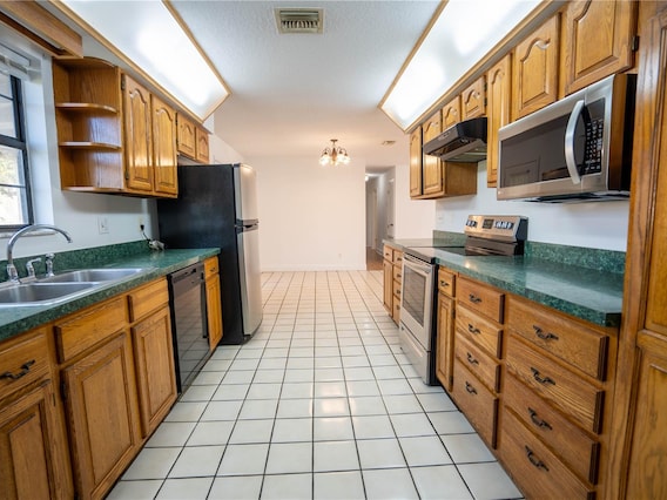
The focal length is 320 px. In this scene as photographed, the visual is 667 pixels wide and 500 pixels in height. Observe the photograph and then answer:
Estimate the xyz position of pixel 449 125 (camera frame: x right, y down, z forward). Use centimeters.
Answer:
(94, -101, 256)

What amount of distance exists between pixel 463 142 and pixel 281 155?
462 centimetres

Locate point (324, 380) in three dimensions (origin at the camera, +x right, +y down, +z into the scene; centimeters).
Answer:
(-6, 93, 226)

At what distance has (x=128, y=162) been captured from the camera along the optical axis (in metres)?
2.00

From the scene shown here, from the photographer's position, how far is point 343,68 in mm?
2606

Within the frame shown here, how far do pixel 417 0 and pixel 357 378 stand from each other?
242 cm

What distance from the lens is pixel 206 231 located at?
111 inches

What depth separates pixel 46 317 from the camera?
1.01 meters

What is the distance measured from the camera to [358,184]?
6.51m

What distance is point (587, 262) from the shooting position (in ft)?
5.13

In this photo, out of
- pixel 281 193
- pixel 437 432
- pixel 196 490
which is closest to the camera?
pixel 196 490

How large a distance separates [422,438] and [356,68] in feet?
8.76

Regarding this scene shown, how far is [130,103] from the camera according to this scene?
2.06 m

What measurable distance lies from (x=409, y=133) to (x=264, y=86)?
165cm

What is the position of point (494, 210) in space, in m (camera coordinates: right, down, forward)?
(1.25, -0.30, 2.43)

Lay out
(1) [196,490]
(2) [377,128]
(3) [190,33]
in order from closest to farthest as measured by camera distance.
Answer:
(1) [196,490] → (3) [190,33] → (2) [377,128]

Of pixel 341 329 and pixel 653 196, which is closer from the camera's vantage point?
pixel 653 196

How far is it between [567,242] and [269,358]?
2240 millimetres

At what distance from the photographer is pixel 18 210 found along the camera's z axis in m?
1.72

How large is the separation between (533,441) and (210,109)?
3419 millimetres

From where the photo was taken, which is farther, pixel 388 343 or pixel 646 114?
pixel 388 343

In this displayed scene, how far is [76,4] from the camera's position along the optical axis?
1605 millimetres

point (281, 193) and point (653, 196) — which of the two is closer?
point (653, 196)
